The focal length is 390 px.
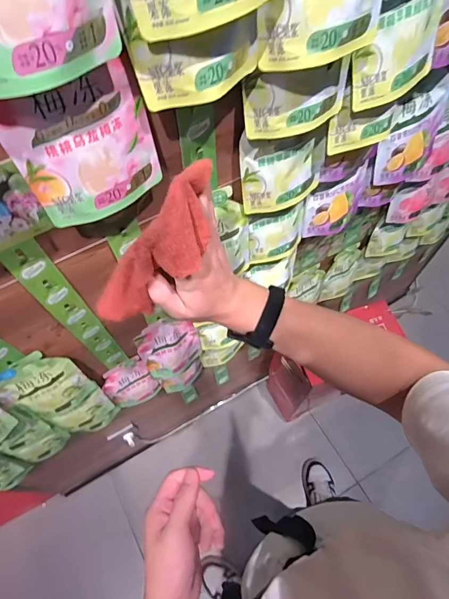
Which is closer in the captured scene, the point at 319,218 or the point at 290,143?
the point at 290,143

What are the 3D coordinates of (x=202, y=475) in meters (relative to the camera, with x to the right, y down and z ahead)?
(-0.025, 0.203, 0.449)

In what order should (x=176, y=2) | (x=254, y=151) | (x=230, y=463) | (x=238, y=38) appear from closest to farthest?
(x=176, y=2), (x=238, y=38), (x=254, y=151), (x=230, y=463)

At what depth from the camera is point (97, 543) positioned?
1513 millimetres

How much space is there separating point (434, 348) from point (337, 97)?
1.47 meters

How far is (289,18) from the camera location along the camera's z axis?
0.35m

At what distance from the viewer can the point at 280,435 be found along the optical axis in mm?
1547

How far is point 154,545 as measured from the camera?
1.365 ft

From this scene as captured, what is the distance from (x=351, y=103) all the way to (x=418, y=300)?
138.7 centimetres

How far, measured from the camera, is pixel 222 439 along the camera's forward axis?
1.55 m

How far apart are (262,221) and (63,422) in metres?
0.59

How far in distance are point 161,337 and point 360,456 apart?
102.7 centimetres

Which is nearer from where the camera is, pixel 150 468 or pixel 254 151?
pixel 254 151

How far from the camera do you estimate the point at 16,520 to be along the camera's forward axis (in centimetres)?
144.6

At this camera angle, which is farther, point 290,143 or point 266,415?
point 266,415

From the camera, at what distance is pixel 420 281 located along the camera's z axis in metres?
1.65

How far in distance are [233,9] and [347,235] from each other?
66.0cm

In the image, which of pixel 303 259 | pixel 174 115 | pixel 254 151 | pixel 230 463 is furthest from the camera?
pixel 230 463

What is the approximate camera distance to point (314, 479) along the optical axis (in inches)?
54.52

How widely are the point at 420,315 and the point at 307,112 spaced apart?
1450 mm

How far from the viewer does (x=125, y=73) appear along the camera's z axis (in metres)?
0.34

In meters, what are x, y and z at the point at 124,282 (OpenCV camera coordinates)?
(-0.097, -0.016, 0.375)

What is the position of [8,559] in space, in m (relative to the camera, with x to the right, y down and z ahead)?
(-0.808, 0.973, 1.456)
